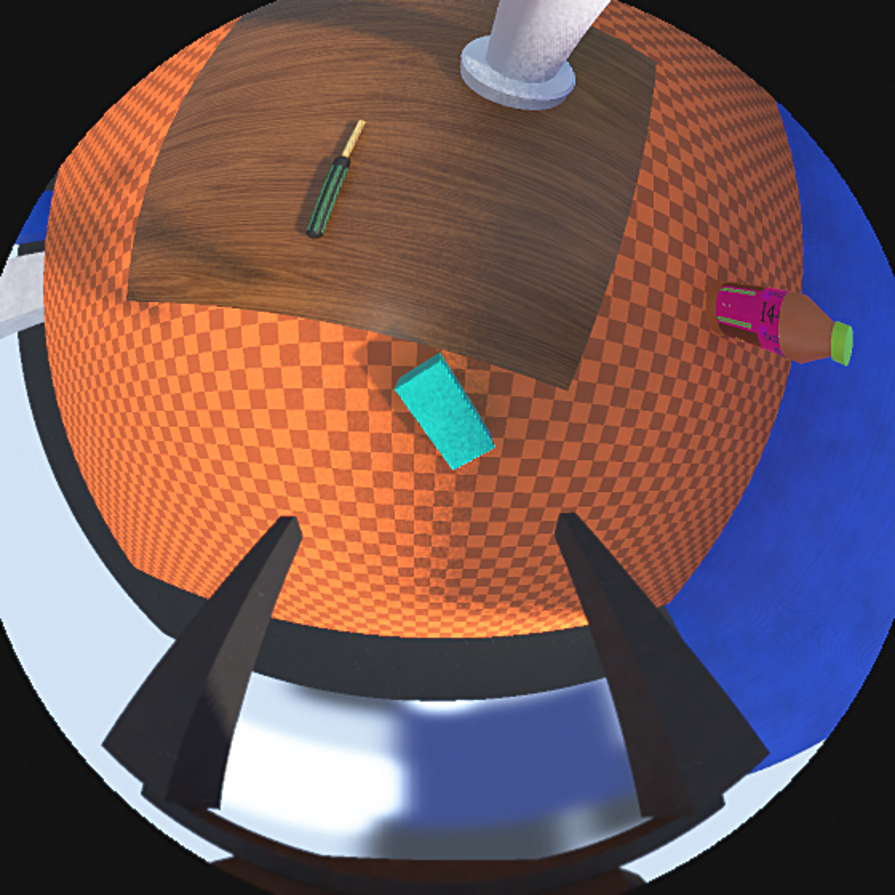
Q1. gripper axis vs the block at (x=445, y=411): inside 1.1 inches?
A1. yes

Q2. gripper axis vs the spot at pixel (x=504, y=425): inside 1 inch?
A2. no

Q3. Tell me the gap between the fingertips and the bottle at (x=747, y=325). Roughly is fine. Don't use digits.
A3. twelve inches

Q4. In the image from the wrist camera, what shift lines the gripper up on the screwdriver at (x=331, y=187)? Roughly is fine. Don't use digits.
A4. left three inches, up seven inches

Q5. How far off is the spot at pixel (x=469, y=574) from the fingertips in each gripper direction? Roughly is fine. Don't use digits.
A5. right one inch, down eight inches, forward six inches

Q6. How far is the screwdriver at (x=331, y=187) beyond where the jaws currently end, along the gripper axis? Roughly is fine. Don't use digits.
A6. five inches

Q7. How far left or right should I steer the arm to line up with the spot at pixel (x=574, y=230)? Roughly is fine. Don't use digits.
A7. right four inches

Q8. Which way, up or down in its own camera frame, should the end effector shift to point directly at the spot at pixel (x=574, y=230)?
A8. up

